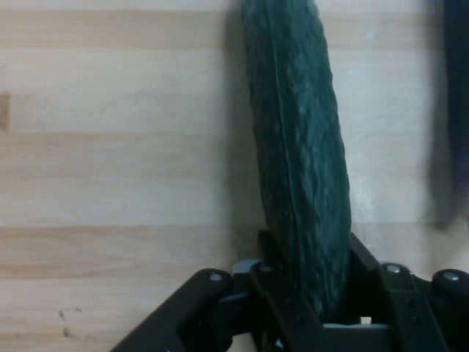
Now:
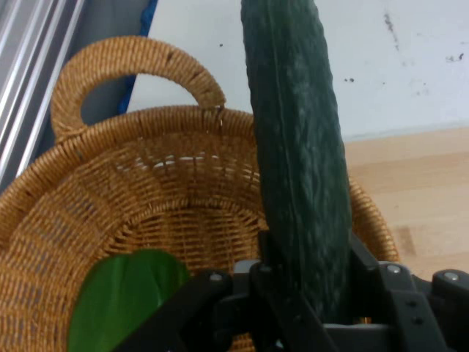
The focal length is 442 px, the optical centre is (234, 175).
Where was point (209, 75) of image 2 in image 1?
out of view
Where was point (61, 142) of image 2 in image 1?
out of view
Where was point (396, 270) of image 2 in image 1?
on the gripper
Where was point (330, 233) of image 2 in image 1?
moved
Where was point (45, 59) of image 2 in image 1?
out of view
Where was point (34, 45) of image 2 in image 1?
out of view
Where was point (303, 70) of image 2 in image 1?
moved
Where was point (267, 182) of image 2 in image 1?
moved
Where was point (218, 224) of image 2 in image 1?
out of view
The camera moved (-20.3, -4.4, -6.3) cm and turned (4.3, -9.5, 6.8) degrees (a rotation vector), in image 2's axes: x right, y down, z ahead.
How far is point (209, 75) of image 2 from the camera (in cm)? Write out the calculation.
Same point in image 1: out of view, so can't triangulate
Depth by eye ≈ 26.5 cm
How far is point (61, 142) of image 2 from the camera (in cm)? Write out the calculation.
Same point in image 1: out of view, so can't triangulate
Depth by eye ≈ 28.3 cm
